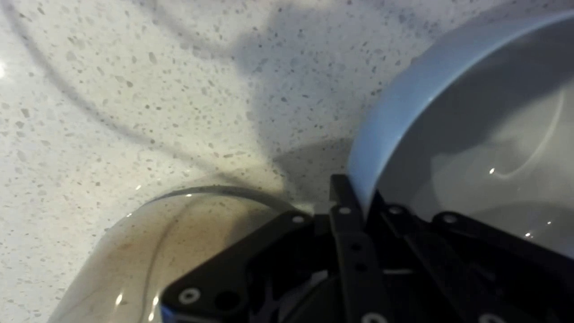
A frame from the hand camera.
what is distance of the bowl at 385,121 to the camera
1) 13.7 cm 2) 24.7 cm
1
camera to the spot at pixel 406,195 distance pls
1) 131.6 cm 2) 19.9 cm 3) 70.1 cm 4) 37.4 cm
2
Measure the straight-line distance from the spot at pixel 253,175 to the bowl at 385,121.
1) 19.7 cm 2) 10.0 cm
2
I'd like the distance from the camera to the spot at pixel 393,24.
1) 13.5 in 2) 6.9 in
2
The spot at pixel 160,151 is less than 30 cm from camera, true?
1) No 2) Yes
2
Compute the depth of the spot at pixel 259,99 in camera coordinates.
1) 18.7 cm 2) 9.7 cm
1
